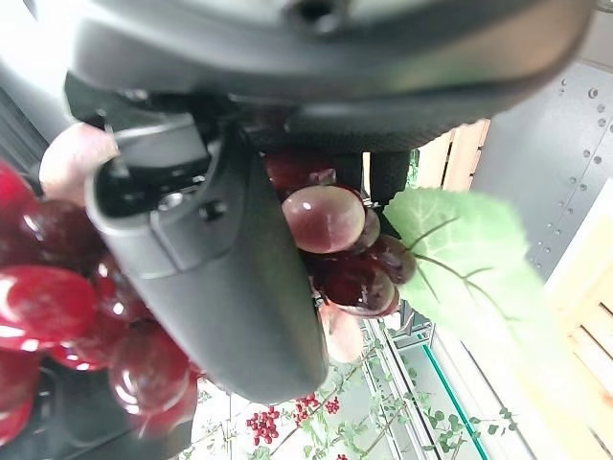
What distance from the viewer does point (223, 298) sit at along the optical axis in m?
0.056

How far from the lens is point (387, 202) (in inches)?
5.24

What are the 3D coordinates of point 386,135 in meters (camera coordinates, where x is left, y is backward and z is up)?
(-0.021, -0.074, 0.026)

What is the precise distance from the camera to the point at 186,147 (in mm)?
52

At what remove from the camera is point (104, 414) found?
109mm

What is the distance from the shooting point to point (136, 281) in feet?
0.177

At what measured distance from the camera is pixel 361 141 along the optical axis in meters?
0.084

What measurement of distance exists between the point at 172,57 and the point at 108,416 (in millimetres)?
128

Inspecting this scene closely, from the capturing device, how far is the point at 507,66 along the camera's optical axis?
0.046 m

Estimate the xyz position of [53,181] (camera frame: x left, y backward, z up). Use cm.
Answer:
(8.5, -9.8, 1.9)

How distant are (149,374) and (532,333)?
0.130 m

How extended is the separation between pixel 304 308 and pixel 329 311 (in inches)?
1.02

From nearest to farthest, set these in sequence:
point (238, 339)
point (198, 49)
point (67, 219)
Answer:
point (198, 49) < point (238, 339) < point (67, 219)

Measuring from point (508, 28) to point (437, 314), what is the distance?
100 millimetres

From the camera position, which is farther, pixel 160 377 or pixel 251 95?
pixel 160 377

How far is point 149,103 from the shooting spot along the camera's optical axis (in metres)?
0.048

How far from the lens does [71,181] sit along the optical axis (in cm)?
9.7

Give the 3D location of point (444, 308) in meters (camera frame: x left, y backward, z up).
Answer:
(-0.056, -0.115, -0.028)

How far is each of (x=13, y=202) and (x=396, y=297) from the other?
0.124 m

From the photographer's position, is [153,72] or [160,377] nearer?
[153,72]

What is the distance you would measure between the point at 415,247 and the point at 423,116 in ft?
0.244

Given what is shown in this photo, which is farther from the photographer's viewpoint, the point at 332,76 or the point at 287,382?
the point at 287,382

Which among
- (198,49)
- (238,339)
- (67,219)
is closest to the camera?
(198,49)
